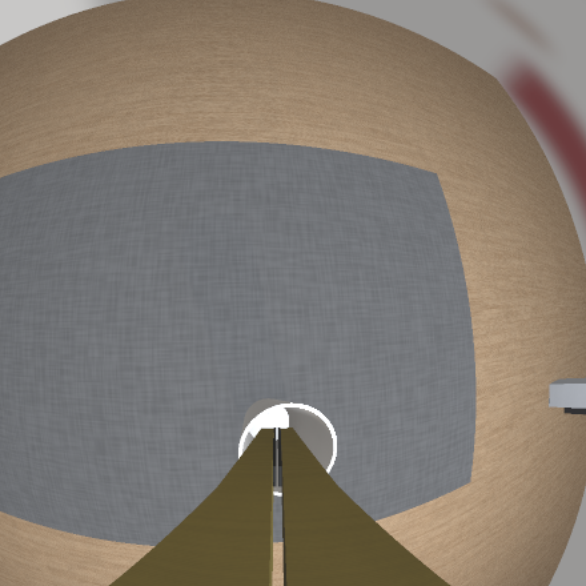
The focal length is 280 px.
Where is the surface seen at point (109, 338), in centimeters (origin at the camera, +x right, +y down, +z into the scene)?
(-20.7, 4.9, 26.9)

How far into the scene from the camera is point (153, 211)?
0.316 m

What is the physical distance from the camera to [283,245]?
13.50 inches

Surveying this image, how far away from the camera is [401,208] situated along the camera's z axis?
0.406m

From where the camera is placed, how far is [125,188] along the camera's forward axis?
31.4 centimetres

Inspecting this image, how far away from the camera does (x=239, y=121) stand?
1461mm

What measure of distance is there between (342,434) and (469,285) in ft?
5.494

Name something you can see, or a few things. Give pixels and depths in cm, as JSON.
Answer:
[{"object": "cup", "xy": [306, 429], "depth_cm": 24.3}]

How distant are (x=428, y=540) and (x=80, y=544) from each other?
201.9cm

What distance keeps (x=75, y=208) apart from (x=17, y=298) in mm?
147

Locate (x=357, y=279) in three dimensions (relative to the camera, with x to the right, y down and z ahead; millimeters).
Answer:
(83, -19, 356)

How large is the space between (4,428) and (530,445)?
112.58 inches

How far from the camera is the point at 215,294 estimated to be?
0.310 m

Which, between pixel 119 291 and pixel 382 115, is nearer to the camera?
pixel 119 291

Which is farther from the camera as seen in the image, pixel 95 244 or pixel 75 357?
pixel 95 244

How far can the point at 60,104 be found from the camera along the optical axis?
1.239 m

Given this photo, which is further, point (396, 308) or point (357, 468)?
point (396, 308)

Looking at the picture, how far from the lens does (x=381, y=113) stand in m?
1.783
